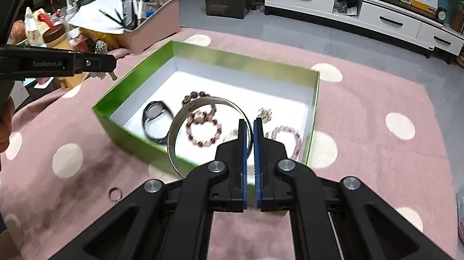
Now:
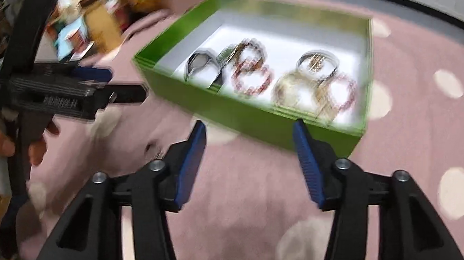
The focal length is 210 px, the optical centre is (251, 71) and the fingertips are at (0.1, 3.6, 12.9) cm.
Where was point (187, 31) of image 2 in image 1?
[144, 78]
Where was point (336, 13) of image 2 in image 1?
[285, 65]
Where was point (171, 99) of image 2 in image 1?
[128, 149]
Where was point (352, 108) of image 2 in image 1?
[297, 159]
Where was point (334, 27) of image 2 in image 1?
[284, 78]
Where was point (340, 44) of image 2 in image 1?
[289, 94]
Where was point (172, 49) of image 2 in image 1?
[129, 97]
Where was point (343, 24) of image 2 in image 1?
[293, 75]
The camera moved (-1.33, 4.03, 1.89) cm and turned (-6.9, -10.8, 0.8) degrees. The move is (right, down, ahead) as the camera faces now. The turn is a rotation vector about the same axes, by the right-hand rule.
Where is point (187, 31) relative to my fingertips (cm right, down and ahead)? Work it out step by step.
Match in image 1: (144, 78)
Lens distortion: too large to triangulate
Estimated depth: about 33.6 cm
Right of the camera: about -10.7 cm
Down from the camera: about -6.8 cm
From the fingertips = (right, down, depth) - fingertips = (-10.7, -6.8, 33.6) - (0.1, 3.6, 12.9) = (-10.8, -10.4, 20.7) cm
Is that point where the fingertips would close? no
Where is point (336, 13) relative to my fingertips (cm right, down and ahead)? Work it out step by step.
Match in image 1: (285, 65)
Lens distortion: too large to triangulate
Estimated depth: about 29.3 cm
Right of the camera: about 13.0 cm
Down from the camera: about -8.9 cm
From the fingertips = (right, down, depth) - fingertips = (13.0, -8.9, 29.3) - (0.1, 3.6, 12.9) = (12.9, -12.5, 16.4) cm
Is that point where the fingertips would close? no
